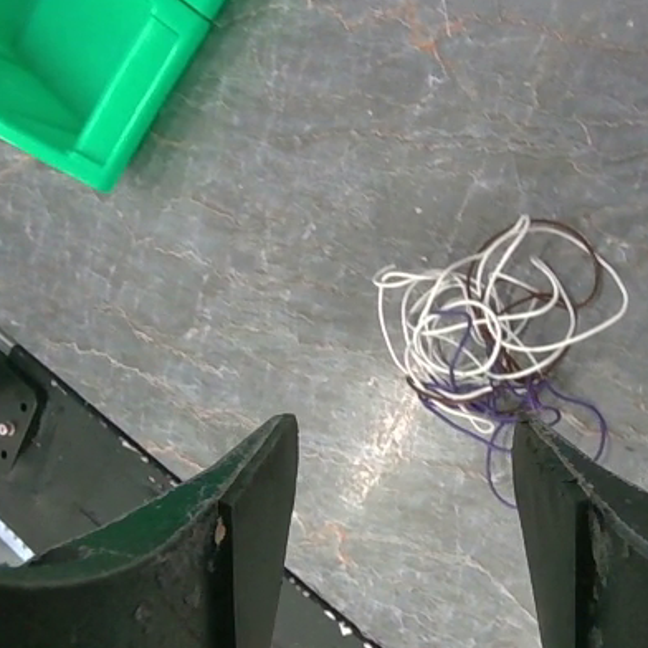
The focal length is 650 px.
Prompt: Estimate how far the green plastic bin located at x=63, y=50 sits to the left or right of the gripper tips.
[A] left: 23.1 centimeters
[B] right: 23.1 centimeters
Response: A

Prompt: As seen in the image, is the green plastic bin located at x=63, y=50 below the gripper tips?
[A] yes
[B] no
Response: B

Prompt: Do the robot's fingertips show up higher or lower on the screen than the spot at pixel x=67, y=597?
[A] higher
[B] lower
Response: A

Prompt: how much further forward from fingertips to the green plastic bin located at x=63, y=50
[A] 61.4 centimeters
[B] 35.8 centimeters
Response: B

